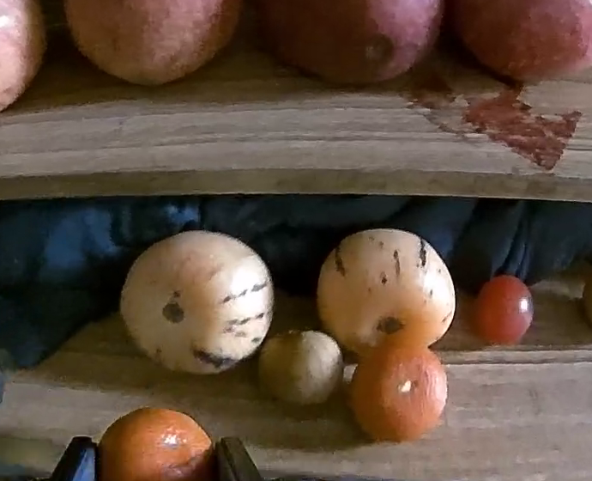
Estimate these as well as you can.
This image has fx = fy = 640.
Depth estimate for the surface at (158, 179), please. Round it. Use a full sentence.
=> The distance between the lens and the surface at (158, 179) is 0.21 meters.
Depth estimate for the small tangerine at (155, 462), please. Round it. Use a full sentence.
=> The distance between the lens and the small tangerine at (155, 462) is 0.13 meters.
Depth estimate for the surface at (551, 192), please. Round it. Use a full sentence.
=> The distance between the lens and the surface at (551, 192) is 0.21 meters.
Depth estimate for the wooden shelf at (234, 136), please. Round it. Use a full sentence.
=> The distance between the lens and the wooden shelf at (234, 136) is 0.22 meters.
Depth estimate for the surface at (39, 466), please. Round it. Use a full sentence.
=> The distance between the lens and the surface at (39, 466) is 0.19 meters.
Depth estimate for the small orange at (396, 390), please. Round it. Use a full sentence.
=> The distance between the lens and the small orange at (396, 390) is 0.20 meters.
